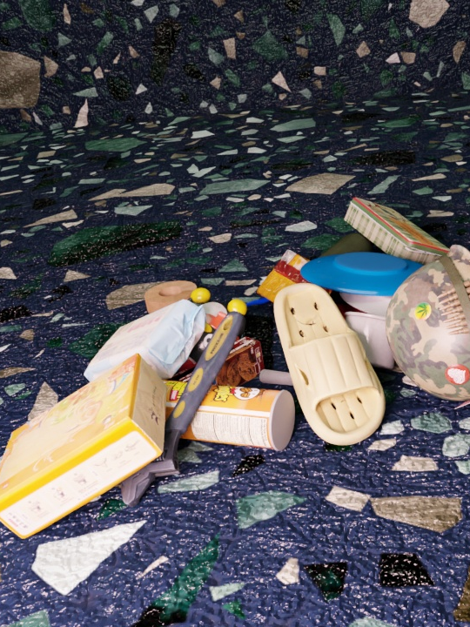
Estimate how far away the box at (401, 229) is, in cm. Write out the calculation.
Opposite edges: (350, 200), (436, 260)
True size ~ 19.3 cm
Size in the image = sqrt((436 - 350)**2 + (260 - 200)**2) = 105 px
Focal length ~ 800 px
Distance from the camera = focal length * true size / size in the image = 800 * 19.3 / 105 = 147.0 cm
